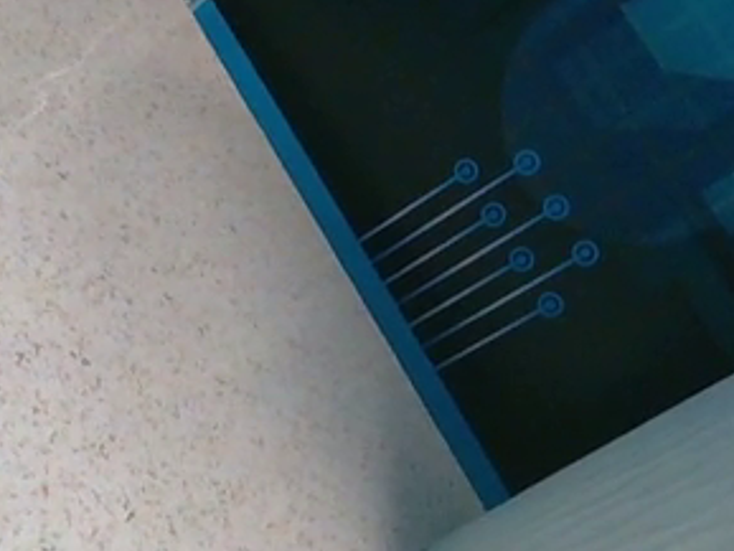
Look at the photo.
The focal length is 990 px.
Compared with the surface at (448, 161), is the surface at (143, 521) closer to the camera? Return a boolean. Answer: True
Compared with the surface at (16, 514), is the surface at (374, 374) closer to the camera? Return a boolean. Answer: False
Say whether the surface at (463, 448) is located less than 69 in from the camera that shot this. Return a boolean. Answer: True
